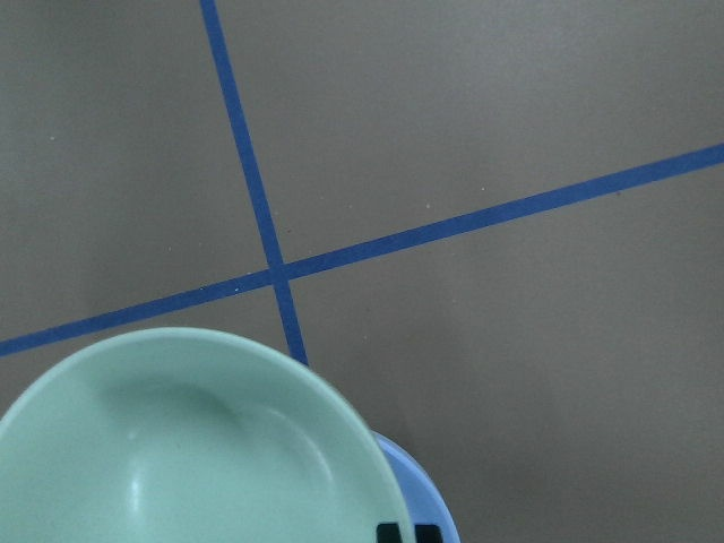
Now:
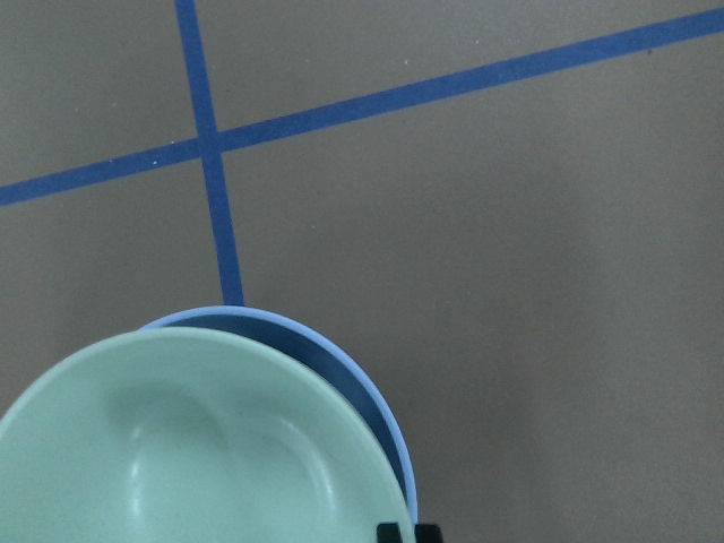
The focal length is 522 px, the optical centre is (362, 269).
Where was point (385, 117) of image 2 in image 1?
[414, 249]
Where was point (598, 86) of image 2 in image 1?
[580, 222]
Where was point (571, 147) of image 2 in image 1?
[561, 270]
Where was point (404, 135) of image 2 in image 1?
[430, 263]
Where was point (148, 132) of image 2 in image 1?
[229, 266]
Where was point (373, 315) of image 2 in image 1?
[416, 404]
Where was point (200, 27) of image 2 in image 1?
[264, 181]
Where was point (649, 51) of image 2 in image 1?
[618, 193]
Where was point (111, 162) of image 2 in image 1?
[201, 290]
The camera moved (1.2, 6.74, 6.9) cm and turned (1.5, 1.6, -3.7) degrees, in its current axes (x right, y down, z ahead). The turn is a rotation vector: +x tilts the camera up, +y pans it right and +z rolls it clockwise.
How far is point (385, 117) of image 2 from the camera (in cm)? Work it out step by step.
Match in image 1: (414, 249)
Lens distortion: small
Corrected for the turn = (414, 249) rotated by (-1.5, -1.6, 3.7) degrees = (400, 266)
Disparity in y = 266 - 117 = 149 px
Pixels from centre = 266 - 269 = -3 px
Depth = (focal length · move down - pixels from centre · move ahead) / disparity = (522 · 6.74 - (-3) · 6.9) / 149 = (3518.28 - (-20.7)) / 149 = 3538.98 / 149 = 23.8 cm
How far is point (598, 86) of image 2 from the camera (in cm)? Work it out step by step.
Match in image 1: (580, 222)
Lens distortion: small
Corrected for the turn = (580, 222) rotated by (-1.5, -1.6, 3.7) degrees = (565, 250)
Disparity in y = 250 - 86 = 164 px
Pixels from centre = 250 - 269 = -19 px
Depth = (focal length · move down - pixels from centre · move ahead) / disparity = (522 · 6.74 - (-19) · 6.9) / 164 = (3518.28 - (-131.1)) / 164 = 3649.38 / 164 = 22.3 cm
